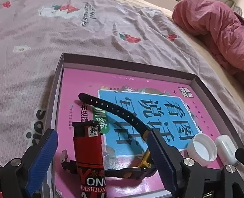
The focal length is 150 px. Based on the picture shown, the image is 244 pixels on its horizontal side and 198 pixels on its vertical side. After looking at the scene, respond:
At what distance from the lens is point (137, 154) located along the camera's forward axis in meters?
0.18

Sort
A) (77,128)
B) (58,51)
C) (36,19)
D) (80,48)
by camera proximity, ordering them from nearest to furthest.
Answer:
(77,128)
(58,51)
(80,48)
(36,19)

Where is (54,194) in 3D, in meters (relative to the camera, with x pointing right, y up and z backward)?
(-0.058, -0.088, -0.110)

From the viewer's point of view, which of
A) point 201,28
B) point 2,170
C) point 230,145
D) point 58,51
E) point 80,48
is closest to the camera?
point 2,170

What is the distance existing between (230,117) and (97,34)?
421 mm

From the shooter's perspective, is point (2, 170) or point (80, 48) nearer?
point (2, 170)

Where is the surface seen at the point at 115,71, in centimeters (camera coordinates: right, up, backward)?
(-1.2, 5.1, -28.3)

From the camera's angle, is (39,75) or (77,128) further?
(39,75)

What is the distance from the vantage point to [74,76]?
24.5 cm

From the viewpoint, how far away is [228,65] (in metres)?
0.65

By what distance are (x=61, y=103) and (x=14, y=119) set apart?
0.07 meters

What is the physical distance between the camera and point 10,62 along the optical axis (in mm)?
207

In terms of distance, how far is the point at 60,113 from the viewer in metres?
0.18

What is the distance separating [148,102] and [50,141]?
0.19 m

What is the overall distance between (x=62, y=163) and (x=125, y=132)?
3.65 inches

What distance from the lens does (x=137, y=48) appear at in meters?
0.41

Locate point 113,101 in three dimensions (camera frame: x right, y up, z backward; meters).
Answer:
(-0.013, -0.003, -0.234)

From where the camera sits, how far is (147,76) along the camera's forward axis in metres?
0.31

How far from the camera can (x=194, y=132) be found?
9.43 inches

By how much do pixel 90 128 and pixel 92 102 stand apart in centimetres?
8.7

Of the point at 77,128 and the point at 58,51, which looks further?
the point at 58,51

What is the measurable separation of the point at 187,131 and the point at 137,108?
9.4 centimetres

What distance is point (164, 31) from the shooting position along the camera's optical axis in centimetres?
61.9
